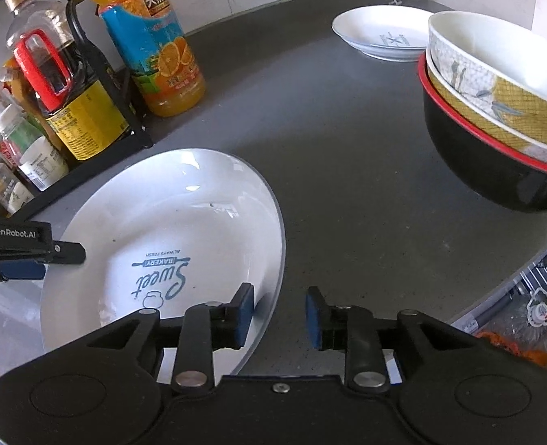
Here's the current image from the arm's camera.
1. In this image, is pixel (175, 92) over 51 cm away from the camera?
no
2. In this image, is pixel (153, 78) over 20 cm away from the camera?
yes
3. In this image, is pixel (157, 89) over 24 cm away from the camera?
yes
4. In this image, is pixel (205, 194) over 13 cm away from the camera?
yes
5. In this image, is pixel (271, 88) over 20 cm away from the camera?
yes
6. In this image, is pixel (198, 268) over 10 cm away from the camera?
yes
